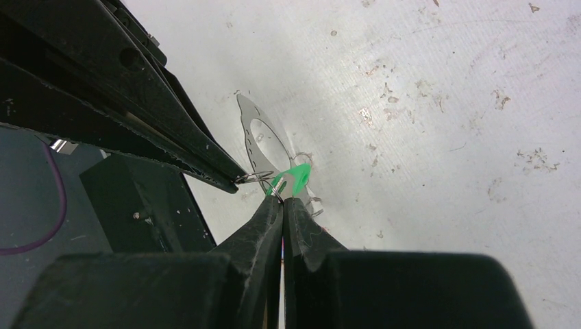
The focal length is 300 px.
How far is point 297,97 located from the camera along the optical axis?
13.43 inches

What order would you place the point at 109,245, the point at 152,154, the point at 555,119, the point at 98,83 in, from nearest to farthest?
the point at 98,83
the point at 152,154
the point at 555,119
the point at 109,245

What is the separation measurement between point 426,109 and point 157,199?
1.096 feet

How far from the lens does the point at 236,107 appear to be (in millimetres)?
356

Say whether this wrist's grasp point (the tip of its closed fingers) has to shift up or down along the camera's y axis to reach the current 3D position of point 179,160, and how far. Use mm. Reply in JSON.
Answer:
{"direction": "up", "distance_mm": 20}

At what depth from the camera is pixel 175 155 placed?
0.435 ft

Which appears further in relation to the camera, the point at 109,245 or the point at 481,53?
the point at 109,245

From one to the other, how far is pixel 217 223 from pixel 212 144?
0.788 feet

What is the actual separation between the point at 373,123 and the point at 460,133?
8.9cm

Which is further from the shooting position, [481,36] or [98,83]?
[481,36]

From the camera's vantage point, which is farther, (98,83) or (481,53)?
(481,53)

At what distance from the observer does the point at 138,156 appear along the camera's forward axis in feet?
0.411

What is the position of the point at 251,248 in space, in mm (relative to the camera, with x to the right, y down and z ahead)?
(-10, 23, 80)

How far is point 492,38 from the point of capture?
30.1cm

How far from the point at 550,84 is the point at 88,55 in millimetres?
381

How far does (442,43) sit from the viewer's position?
1.018 ft

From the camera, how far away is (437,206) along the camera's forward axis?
1.020 feet

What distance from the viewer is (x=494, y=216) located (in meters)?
0.300

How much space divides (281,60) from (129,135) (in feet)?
0.841

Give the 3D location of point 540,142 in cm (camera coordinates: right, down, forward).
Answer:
(25.1, -2.2, 29.2)

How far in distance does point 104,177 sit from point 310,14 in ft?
1.085

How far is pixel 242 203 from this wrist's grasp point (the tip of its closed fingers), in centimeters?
21.3

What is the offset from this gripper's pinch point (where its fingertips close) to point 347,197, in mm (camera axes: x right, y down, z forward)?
(68, 18, 180)

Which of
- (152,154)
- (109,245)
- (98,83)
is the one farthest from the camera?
(109,245)

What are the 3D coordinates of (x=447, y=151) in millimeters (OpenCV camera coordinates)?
(166, -13, 309)

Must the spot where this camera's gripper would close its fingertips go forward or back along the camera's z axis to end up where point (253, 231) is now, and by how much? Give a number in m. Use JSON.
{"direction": "back", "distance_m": 0.056}

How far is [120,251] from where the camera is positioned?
15.14 inches
